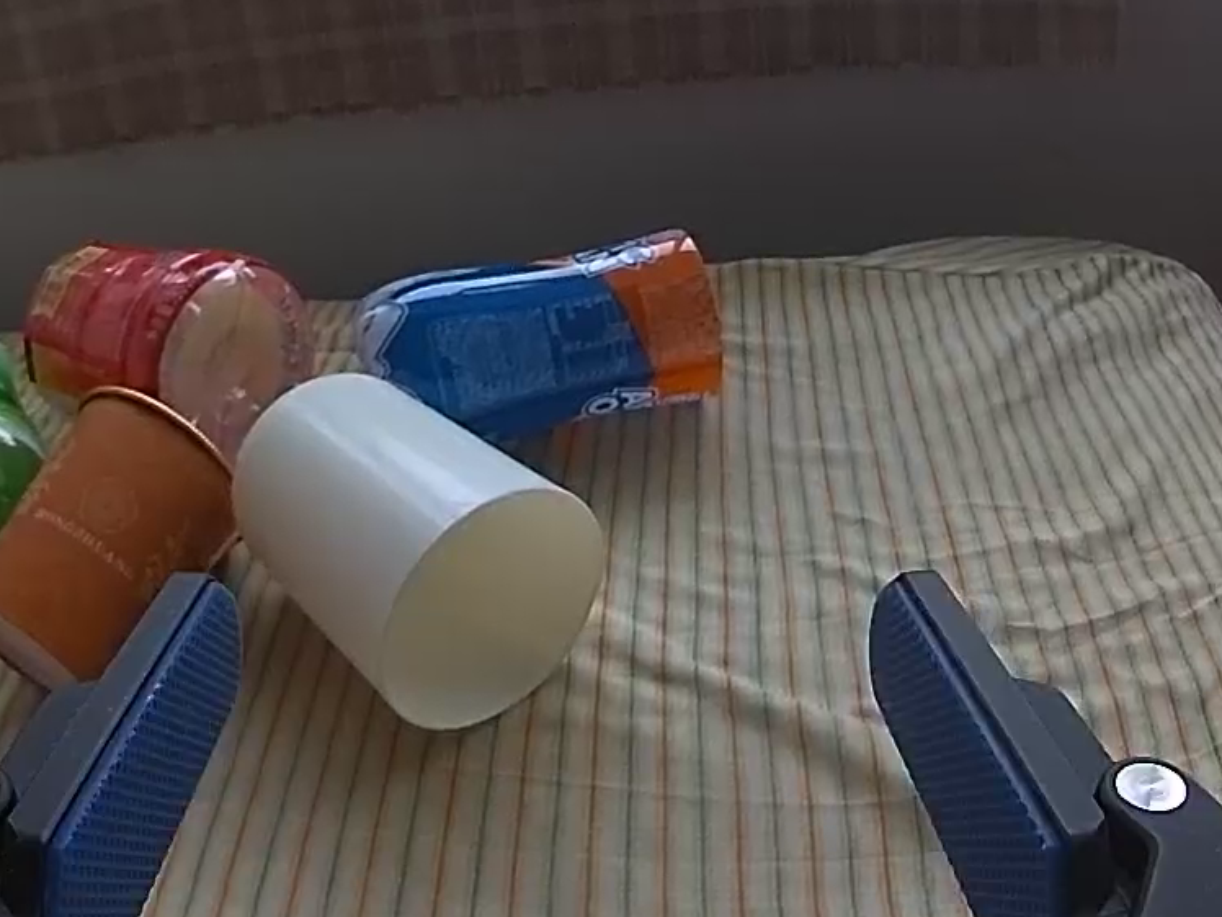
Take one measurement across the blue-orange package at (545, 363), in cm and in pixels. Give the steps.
Actual span ~ 5.6 cm
Endpoints: (527, 265), (557, 427)
Span in the image = sqrt((557 - 527)**2 + (427 - 265)**2) = 165 px
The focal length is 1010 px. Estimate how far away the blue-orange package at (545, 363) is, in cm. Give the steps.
Distance from the camera = focal length * actual span / span in the image = 1010 * 5.6 / 165 = 34.3 cm
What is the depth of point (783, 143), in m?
0.53
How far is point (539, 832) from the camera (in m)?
0.23
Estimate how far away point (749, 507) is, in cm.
32.5
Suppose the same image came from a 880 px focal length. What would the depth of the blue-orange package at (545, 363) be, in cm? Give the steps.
Distance from the camera = focal length * actual span / span in the image = 880 * 5.6 / 165 = 29.9 cm
